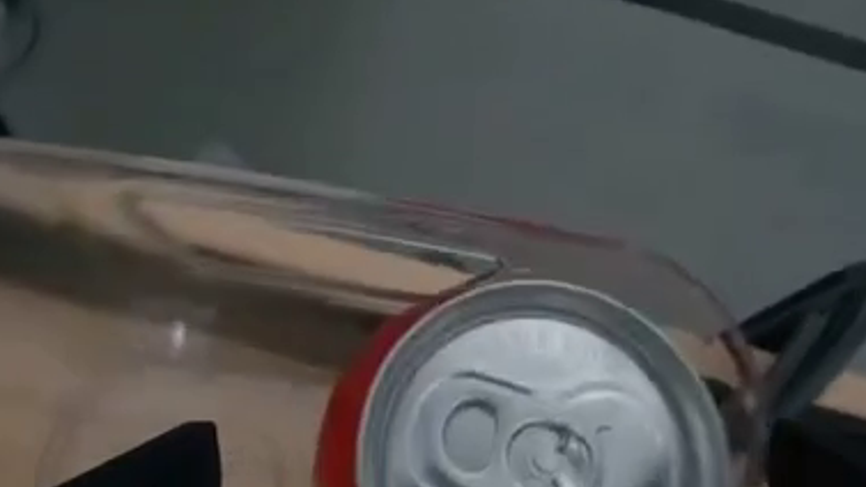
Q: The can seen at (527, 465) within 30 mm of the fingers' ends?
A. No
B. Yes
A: B.
